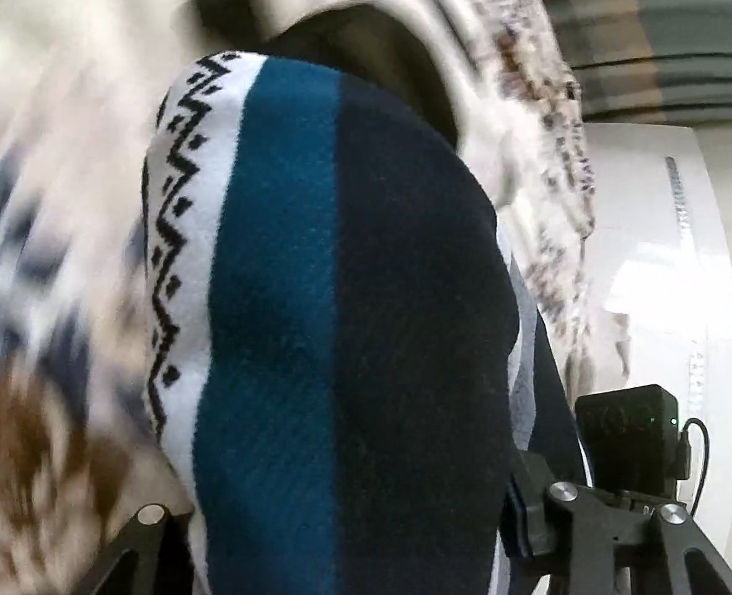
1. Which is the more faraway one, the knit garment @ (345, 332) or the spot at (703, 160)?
Comparing the knit garment @ (345, 332) with the spot at (703, 160), the object at greater depth is the spot at (703, 160).
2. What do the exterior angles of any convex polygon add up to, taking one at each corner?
360 degrees
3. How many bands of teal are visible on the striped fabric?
There is one teal band on the fabric.
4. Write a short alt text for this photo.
A gripper holds up a striped cloth with a black zigzag pattern along one side, above a blurry patterned surface.
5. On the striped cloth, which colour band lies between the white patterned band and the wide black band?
The teal one
